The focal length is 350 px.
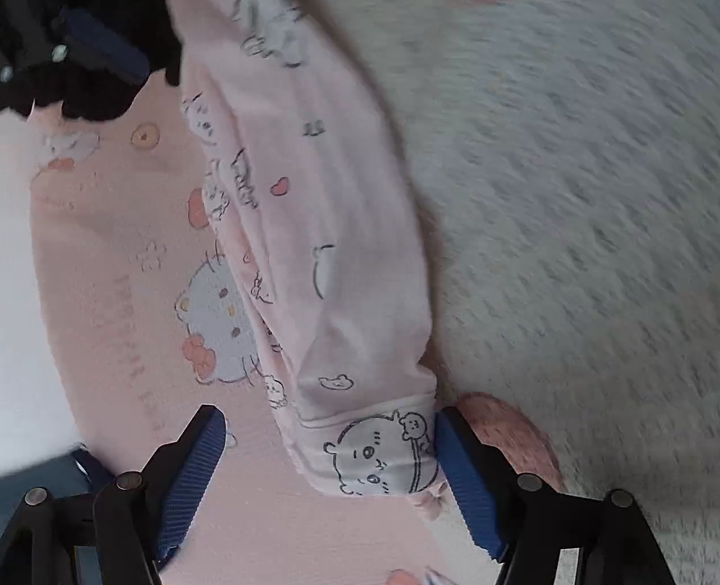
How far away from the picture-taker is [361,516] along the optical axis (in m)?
0.34

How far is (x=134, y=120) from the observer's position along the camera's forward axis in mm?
436

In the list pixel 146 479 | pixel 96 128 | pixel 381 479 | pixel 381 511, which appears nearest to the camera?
pixel 146 479

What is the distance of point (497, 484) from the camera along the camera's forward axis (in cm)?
7.4

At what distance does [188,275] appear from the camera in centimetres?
41.5

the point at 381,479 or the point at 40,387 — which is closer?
the point at 381,479

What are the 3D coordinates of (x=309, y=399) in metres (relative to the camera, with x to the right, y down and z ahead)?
(-0.017, 0.036, 0.114)

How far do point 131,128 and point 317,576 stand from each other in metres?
0.72

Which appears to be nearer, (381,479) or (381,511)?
(381,479)

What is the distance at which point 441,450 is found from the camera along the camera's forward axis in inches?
4.22

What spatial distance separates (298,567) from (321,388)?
0.41 meters

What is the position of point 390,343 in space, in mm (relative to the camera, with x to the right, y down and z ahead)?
(10, 16, 110)

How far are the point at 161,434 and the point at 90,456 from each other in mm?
146

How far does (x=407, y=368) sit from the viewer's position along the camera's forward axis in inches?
4.39

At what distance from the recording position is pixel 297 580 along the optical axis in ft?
1.14

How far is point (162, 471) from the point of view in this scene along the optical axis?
0.236 ft

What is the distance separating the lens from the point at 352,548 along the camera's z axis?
1.134 feet

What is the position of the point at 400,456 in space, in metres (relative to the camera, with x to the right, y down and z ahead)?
(0.014, 0.055, 0.108)

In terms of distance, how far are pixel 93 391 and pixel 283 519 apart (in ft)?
1.09

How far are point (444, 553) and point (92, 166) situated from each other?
69.7 cm

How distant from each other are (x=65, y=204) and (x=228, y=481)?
53.2 cm

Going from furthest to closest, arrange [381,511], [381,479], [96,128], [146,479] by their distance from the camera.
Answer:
[96,128], [381,511], [381,479], [146,479]

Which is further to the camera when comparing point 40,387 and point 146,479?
point 40,387
